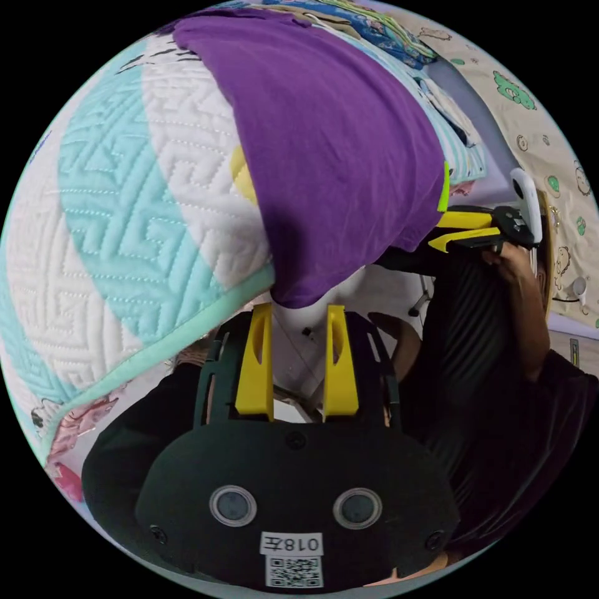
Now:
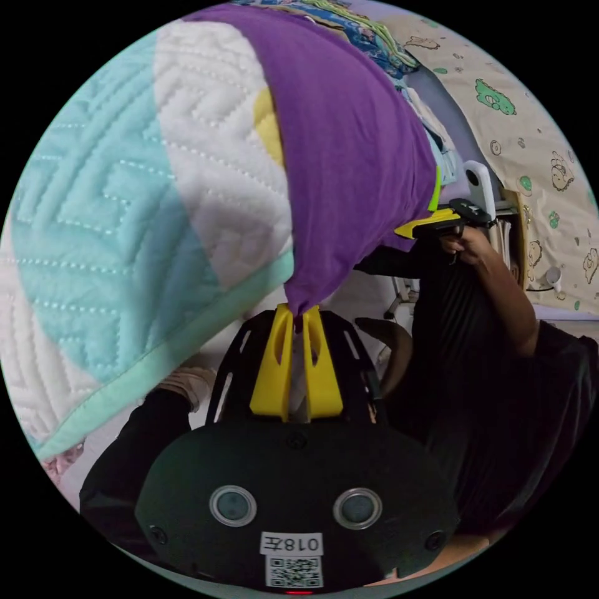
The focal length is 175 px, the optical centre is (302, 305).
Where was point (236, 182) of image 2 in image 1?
[226, 222]
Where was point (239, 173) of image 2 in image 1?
[227, 216]
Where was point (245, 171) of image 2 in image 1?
[231, 214]
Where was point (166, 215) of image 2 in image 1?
[184, 249]
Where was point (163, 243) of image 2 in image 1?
[185, 264]
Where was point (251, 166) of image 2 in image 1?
[235, 209]
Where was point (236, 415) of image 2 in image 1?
on the gripper
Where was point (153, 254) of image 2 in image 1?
[179, 271]
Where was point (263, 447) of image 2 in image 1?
on the gripper
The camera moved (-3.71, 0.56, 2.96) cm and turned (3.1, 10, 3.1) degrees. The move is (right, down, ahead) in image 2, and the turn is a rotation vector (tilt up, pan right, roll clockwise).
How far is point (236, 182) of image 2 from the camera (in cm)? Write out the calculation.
In image 1: (226, 222)
Lens distortion: too large to triangulate
Estimated depth ≈ 5.4 cm
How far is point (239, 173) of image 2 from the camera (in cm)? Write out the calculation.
In image 1: (227, 216)
Lens distortion: too large to triangulate
Estimated depth ≈ 5.3 cm
